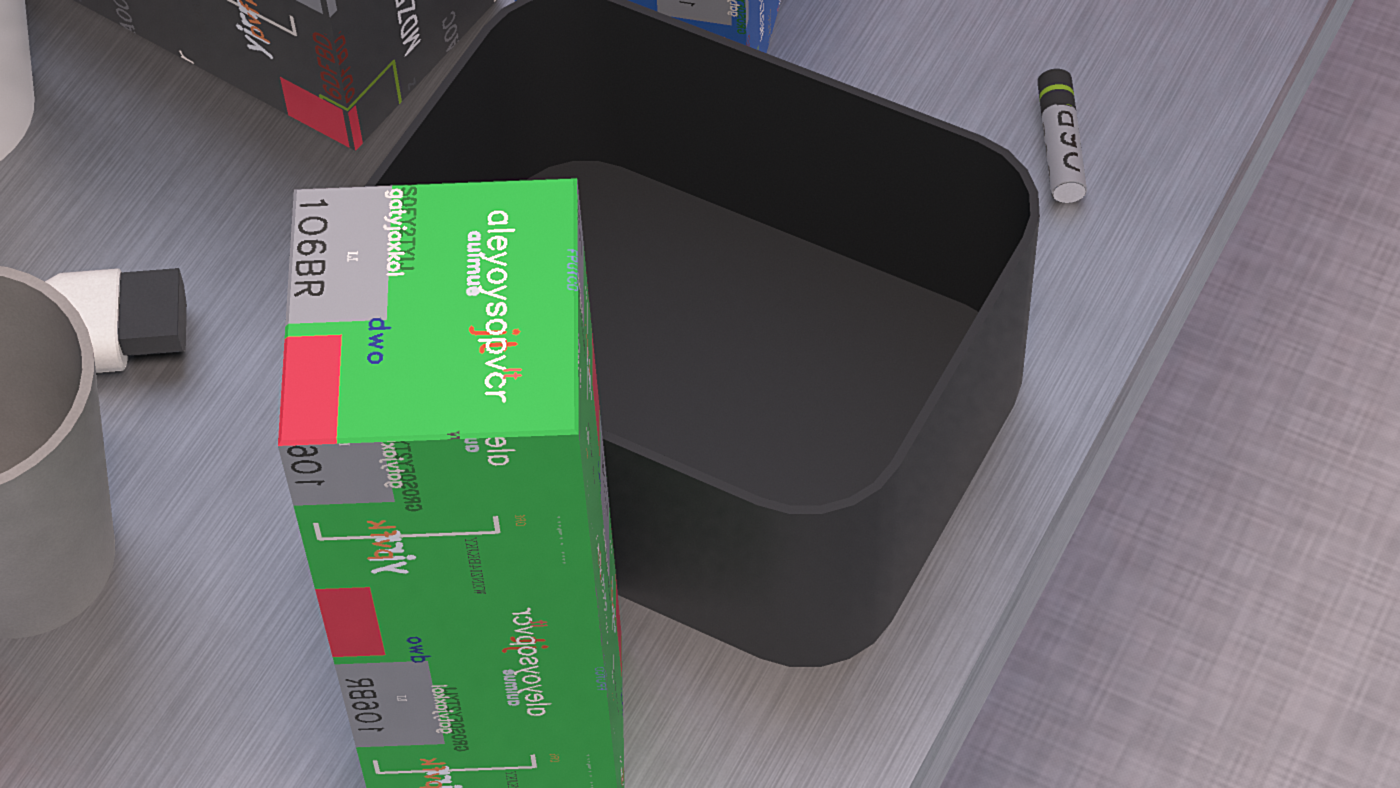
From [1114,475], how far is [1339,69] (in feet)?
1.226

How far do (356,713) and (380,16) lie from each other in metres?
0.260

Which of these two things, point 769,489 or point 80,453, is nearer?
point 80,453

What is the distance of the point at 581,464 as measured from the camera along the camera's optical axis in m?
0.614

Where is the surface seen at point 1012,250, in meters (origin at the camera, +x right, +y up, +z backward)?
(0.086, 0.039, -0.824)

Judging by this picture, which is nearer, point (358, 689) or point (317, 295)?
point (317, 295)

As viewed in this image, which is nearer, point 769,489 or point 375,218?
point 375,218

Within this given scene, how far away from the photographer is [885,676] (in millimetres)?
799

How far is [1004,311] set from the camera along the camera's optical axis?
0.787 meters

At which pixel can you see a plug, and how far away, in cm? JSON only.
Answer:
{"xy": [128, 312], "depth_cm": 85.5}

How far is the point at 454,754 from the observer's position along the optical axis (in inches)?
28.19

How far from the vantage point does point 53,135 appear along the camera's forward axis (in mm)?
913

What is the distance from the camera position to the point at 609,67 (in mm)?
859

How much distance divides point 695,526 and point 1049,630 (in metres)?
1.069

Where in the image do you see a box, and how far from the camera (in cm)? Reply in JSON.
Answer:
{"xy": [455, 481], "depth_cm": 61.8}

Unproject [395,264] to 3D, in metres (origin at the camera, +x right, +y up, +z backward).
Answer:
(-0.064, 0.027, -0.630)

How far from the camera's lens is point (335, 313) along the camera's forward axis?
2.043 feet

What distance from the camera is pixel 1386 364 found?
75.19 inches

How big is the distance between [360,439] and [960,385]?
21.6 centimetres
